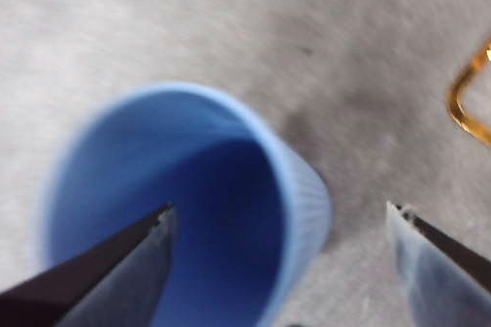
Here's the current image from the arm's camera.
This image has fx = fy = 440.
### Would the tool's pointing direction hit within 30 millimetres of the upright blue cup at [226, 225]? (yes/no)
No

